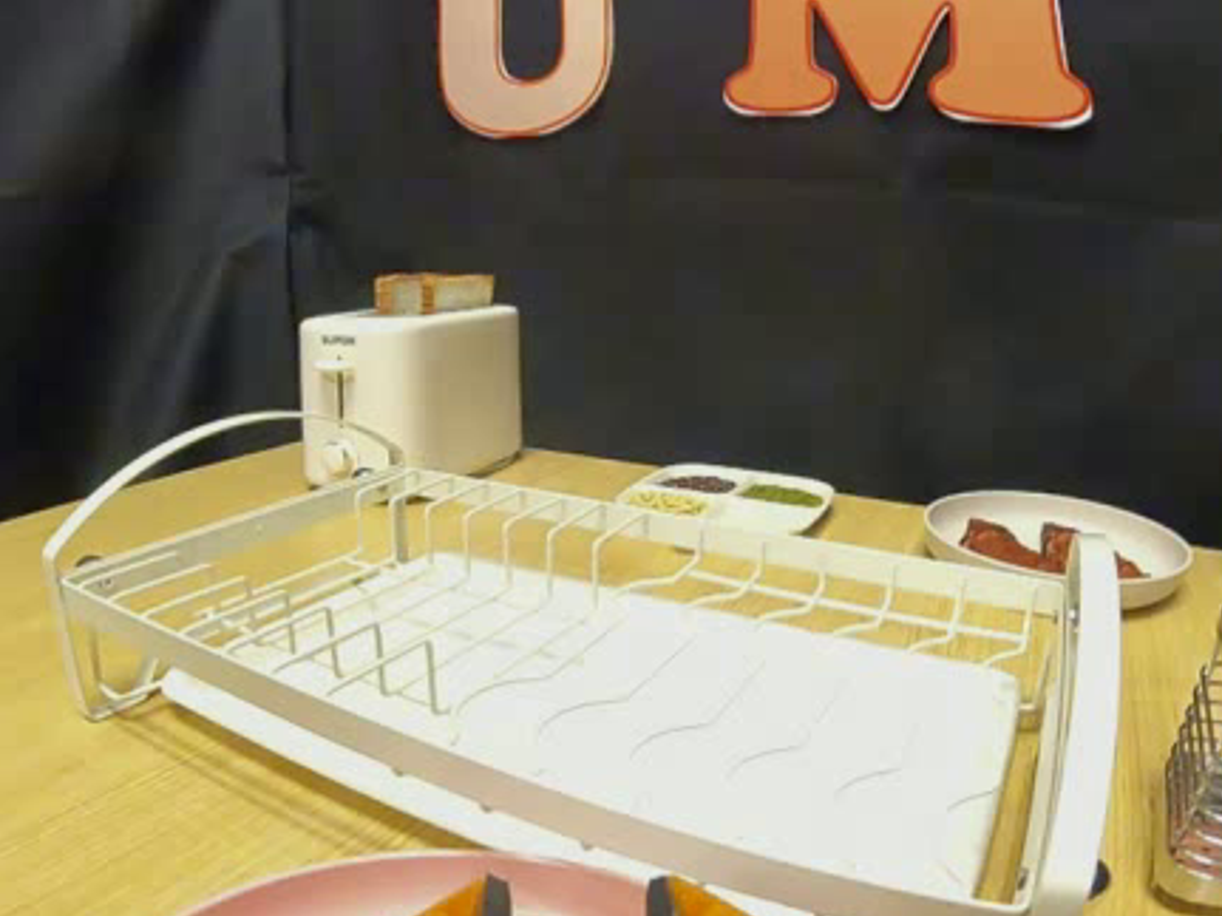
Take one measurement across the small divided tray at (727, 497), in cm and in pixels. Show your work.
True span ≈ 15.1 cm
Edge pixels: (645, 477), (826, 510)
Apparent span = √((826 - 645)² + (510 - 477)²) = 184 px
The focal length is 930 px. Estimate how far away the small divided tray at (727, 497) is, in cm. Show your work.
Depth = focal length · true span / apparent span = 930 · 15.1 / 184 = 76.3 cm
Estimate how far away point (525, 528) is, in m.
0.65
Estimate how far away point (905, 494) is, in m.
0.83
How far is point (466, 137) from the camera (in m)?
1.01
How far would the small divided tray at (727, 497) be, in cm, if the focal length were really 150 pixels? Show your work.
Depth = focal length · true span / apparent span = 150 · 15.1 / 184 = 12.3 cm
